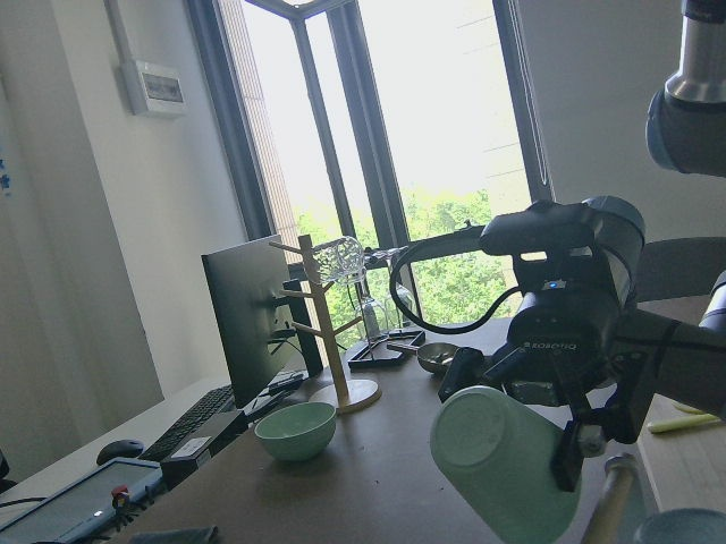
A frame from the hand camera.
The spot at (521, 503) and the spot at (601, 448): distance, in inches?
It's about 2.3 inches.
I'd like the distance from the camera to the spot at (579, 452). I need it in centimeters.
Roughly 30.5 centimeters from the viewpoint.
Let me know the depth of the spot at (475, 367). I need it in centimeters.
About 39.2 centimeters from the camera.
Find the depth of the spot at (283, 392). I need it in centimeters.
I'd say 133.7 centimeters.
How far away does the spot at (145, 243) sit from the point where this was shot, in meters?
2.633 meters.
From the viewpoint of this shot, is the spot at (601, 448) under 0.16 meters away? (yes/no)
no
